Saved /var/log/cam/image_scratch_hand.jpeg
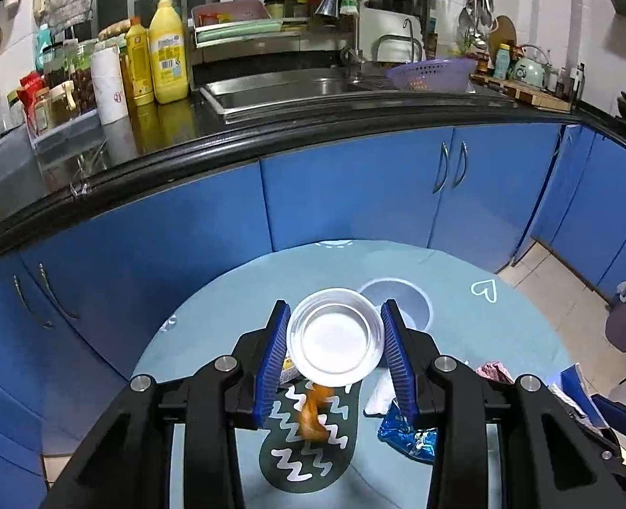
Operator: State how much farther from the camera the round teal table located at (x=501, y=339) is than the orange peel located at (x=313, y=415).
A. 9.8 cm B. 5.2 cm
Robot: B. 5.2 cm
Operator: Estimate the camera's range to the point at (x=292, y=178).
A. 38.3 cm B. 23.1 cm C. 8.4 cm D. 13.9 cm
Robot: A. 38.3 cm
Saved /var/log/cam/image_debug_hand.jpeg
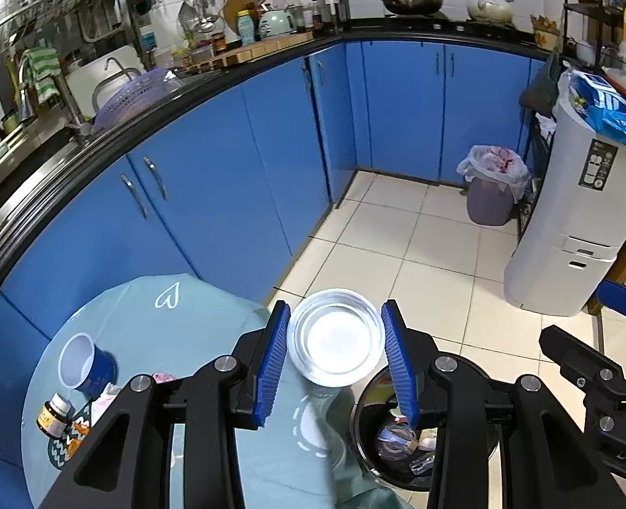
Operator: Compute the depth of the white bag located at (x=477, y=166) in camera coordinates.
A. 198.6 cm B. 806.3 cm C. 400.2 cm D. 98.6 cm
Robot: D. 98.6 cm
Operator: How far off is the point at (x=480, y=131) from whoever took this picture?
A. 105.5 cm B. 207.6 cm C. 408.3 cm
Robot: A. 105.5 cm
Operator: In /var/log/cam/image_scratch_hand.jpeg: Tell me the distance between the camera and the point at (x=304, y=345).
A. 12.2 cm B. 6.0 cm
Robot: A. 12.2 cm
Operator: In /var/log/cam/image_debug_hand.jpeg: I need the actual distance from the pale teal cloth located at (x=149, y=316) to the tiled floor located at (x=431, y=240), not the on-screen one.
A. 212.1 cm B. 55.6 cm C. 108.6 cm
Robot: C. 108.6 cm
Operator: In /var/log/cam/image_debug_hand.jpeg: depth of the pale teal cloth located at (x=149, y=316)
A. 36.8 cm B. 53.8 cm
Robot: A. 36.8 cm
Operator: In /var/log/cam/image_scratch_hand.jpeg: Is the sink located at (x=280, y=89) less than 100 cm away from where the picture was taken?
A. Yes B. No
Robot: A. Yes
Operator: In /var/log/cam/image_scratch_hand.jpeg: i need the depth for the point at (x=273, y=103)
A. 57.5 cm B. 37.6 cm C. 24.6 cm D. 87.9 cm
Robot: B. 37.6 cm
